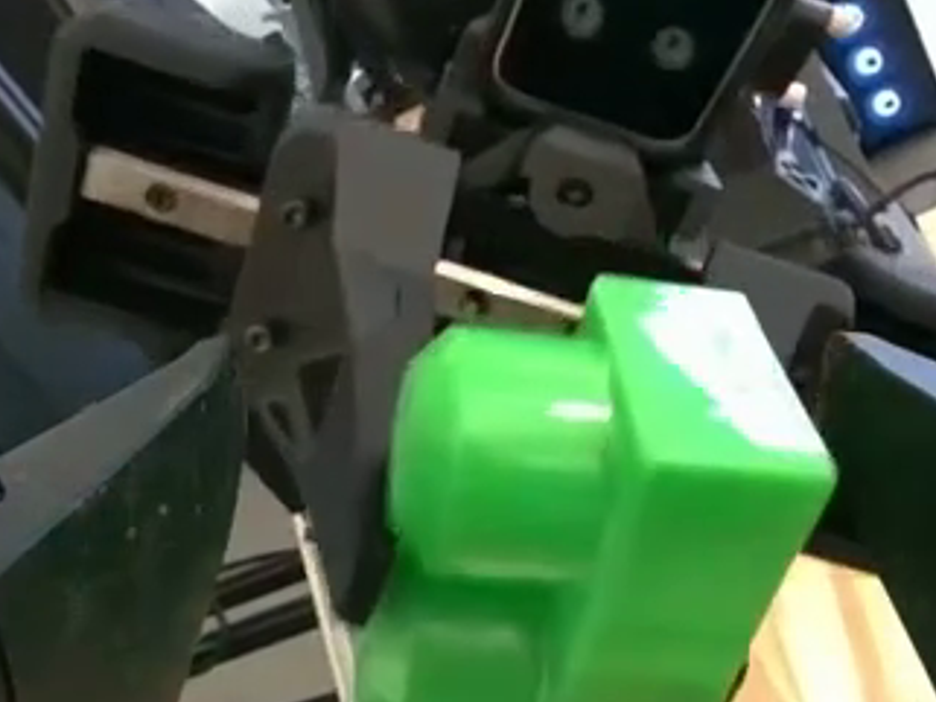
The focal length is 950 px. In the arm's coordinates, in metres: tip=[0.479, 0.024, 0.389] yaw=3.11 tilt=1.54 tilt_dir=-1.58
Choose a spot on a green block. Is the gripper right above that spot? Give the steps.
Green block: pixel (607, 482)
Where the gripper would land: (556, 392)
Offset right in the picture ≈ 0.004 m
Offset up in the picture ≈ -0.020 m
Picture right, in the arm's axes = (cos(yaw), sin(yaw)) = (cos(3.11), sin(3.11)) = (-1.000, 0.032)
Picture up, in the arm's axes = (-sin(yaw), cos(yaw)) = (-0.032, -1.000)
Move = offset right × picture right + offset up × picture up = 0.004 × (-1.000, 0.032) + (-0.020) × (-0.032, -1.000) = (-0.003, 0.020) m
New position = tip + move = (0.479, 0.024) + (-0.003, 0.020) = (0.476, 0.044) m
Length of the move = √((-0.003)² + 0.020²) = 0.02022 m
Lined up (within 0.02 m)? 0.02022 ≥ 0.02, so no
